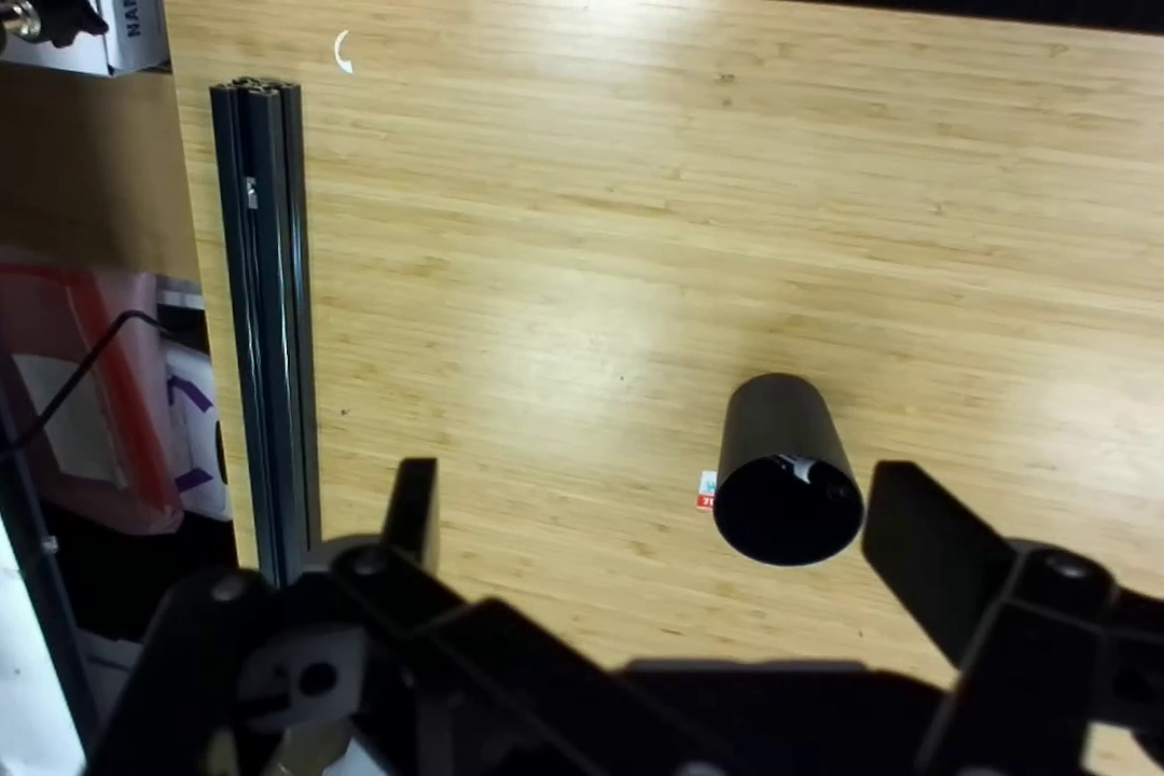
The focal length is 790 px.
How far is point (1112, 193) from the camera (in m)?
0.472
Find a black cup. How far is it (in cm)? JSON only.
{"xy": [789, 499], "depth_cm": 54.6}
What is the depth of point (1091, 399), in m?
0.536
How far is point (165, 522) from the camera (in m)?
1.101
